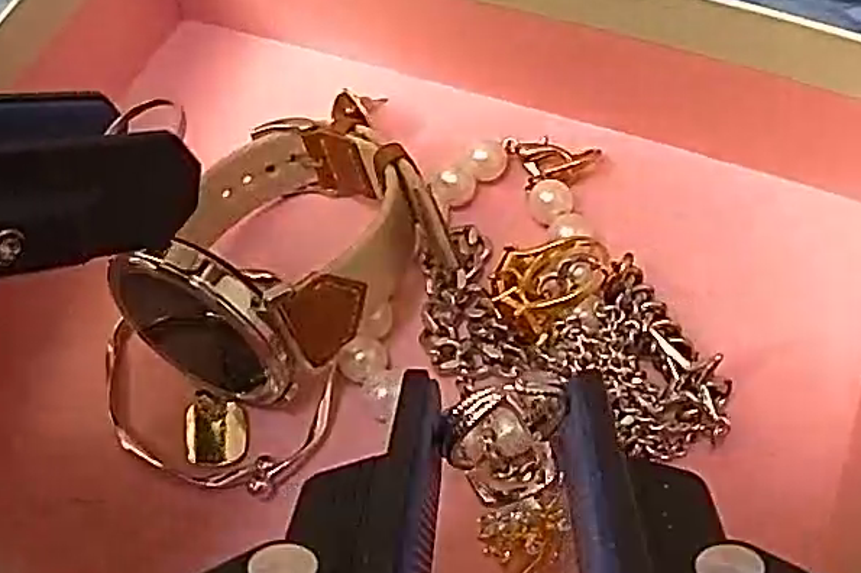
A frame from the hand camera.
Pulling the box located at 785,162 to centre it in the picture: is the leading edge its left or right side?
left
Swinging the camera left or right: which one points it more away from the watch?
right
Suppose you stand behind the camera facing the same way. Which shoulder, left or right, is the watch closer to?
left
